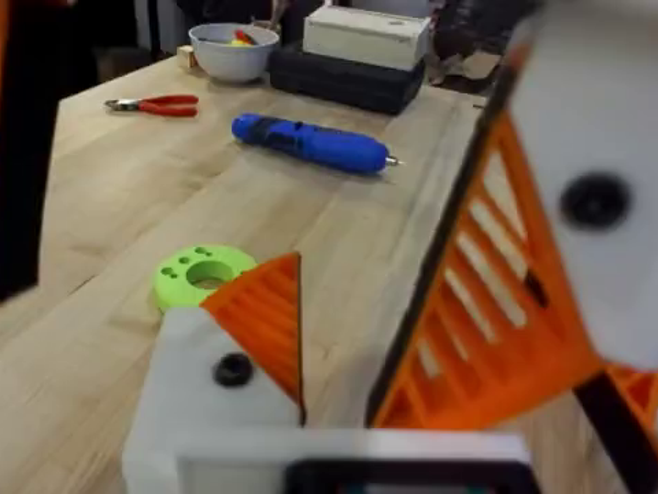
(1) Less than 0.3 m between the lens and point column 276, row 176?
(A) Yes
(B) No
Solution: (B)
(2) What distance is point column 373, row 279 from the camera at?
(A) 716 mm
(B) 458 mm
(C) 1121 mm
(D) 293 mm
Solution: (B)
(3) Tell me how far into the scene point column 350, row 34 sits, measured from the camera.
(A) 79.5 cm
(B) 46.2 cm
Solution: (A)
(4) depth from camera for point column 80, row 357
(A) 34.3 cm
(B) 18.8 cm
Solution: (A)
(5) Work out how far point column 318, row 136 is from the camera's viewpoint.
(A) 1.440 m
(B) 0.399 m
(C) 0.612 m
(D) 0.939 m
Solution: (C)
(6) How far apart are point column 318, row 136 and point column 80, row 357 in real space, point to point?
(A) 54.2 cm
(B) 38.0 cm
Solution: (B)
